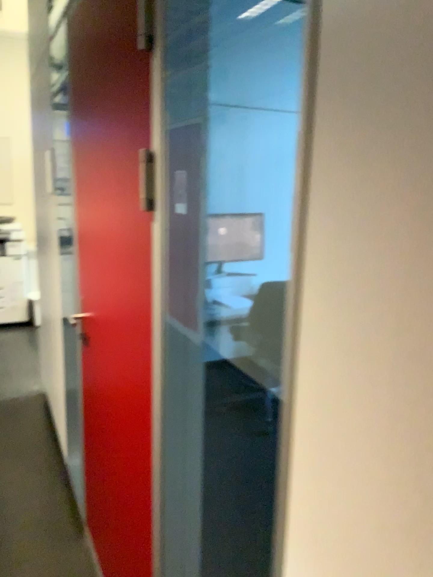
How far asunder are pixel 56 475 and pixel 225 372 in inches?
76.7

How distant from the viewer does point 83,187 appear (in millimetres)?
1710

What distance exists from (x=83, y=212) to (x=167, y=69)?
957 mm

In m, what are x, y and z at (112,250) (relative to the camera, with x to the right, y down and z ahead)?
(-0.30, -0.09, 1.39)

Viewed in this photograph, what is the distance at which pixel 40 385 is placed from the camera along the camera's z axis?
370 centimetres

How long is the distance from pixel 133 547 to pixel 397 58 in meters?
1.60

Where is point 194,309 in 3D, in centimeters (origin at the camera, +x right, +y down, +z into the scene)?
(-4, 5, 98)

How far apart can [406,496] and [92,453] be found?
5.99 feet

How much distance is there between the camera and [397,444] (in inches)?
16.4

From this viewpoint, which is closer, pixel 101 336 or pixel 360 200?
pixel 360 200

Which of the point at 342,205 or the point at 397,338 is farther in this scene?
the point at 342,205

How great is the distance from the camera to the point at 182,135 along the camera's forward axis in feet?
3.02

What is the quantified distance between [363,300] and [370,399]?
0.09m

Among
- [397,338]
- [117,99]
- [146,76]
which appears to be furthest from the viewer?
[117,99]

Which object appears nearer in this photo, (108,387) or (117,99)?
(117,99)

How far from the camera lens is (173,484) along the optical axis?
42.1 inches

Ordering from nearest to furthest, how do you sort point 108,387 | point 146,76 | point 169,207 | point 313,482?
point 313,482, point 169,207, point 146,76, point 108,387

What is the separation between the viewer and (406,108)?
1.28 ft

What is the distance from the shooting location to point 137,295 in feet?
3.85

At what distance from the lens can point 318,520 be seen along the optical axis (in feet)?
1.72

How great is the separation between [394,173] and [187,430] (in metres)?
0.77

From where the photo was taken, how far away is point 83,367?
2033 millimetres

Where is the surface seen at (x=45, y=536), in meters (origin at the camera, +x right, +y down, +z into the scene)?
(-0.75, 1.12, 2.14)
